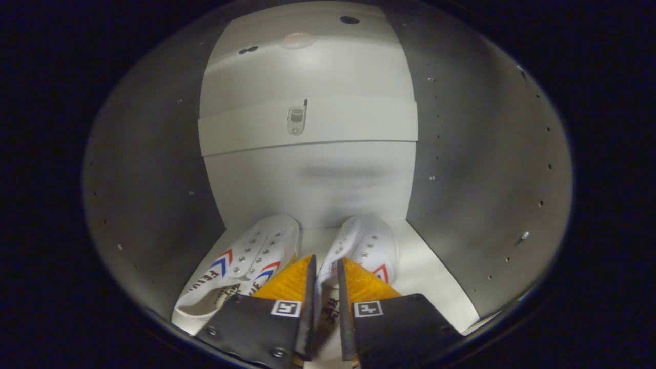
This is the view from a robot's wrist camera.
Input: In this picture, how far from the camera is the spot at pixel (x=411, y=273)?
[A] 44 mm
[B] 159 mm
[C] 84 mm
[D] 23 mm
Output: B
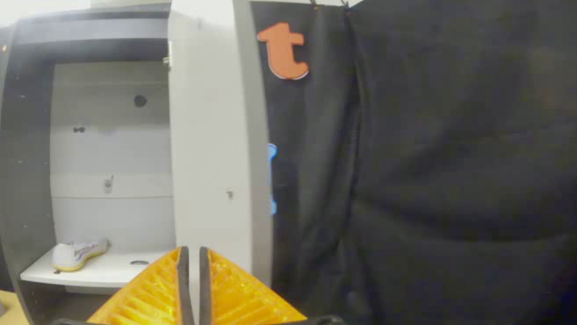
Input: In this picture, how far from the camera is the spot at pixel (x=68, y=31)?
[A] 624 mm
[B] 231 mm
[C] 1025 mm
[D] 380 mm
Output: D
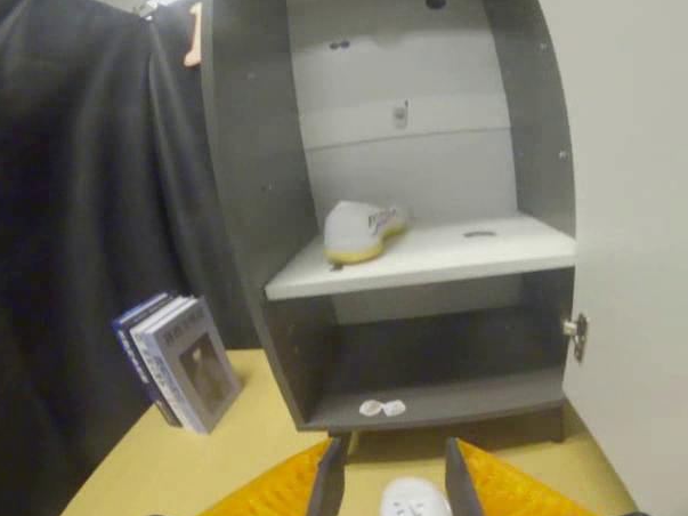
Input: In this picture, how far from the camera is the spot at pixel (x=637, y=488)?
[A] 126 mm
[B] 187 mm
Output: B
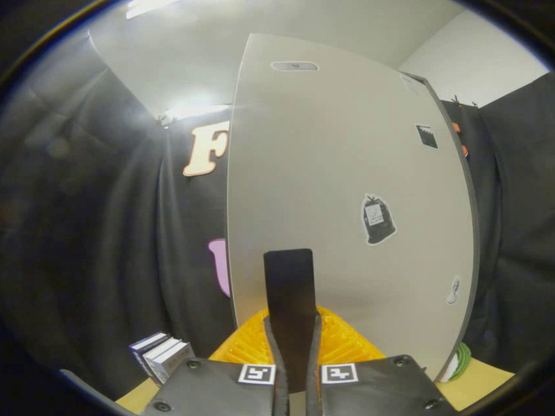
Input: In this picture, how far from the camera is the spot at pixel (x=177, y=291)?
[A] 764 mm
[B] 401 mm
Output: A
